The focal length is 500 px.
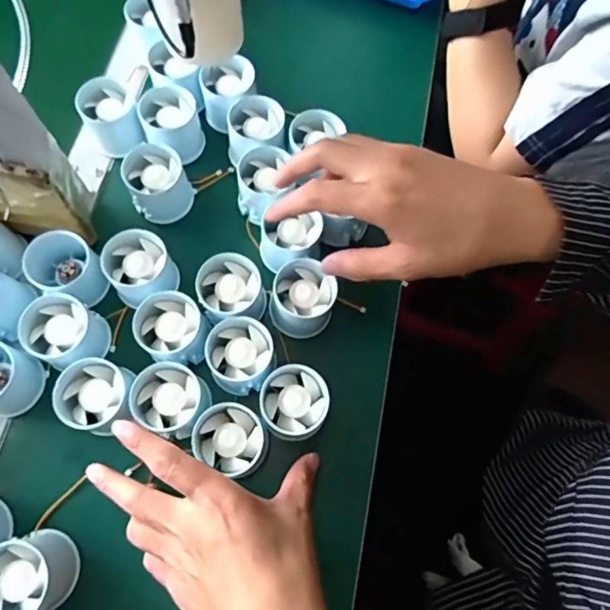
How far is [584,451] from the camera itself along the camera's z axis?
546 mm

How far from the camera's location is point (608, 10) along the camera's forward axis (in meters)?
0.380

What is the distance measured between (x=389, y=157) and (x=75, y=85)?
719 mm

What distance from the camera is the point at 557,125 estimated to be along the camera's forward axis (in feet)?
1.416

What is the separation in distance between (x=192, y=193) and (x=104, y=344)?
16.2 centimetres

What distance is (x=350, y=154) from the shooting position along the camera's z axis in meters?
0.326

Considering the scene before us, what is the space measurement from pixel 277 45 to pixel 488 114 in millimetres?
314

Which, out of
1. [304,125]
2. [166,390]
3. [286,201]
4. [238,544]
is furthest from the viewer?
[304,125]

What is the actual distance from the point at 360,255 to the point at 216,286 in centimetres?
13.2

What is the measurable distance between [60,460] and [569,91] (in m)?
0.522

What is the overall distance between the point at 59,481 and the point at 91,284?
163mm

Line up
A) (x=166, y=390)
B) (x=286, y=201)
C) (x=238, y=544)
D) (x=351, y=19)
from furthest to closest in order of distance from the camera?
1. (x=351, y=19)
2. (x=166, y=390)
3. (x=286, y=201)
4. (x=238, y=544)

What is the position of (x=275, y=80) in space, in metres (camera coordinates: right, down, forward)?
(-0.040, -0.307, 0.675)

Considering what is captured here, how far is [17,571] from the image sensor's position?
0.340 m

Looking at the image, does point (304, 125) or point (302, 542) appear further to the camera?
point (304, 125)

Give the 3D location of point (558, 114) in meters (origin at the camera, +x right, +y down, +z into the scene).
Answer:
(0.216, -0.163, 0.423)

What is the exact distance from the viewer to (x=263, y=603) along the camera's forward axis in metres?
0.279

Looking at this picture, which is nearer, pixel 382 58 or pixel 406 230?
pixel 406 230

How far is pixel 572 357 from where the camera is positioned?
0.875 metres

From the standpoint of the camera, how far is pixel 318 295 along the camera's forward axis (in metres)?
0.412

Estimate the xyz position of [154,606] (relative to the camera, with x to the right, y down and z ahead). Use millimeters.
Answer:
(-111, 223, 373)

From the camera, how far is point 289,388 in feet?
1.270

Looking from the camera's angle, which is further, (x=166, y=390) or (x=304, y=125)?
(x=304, y=125)
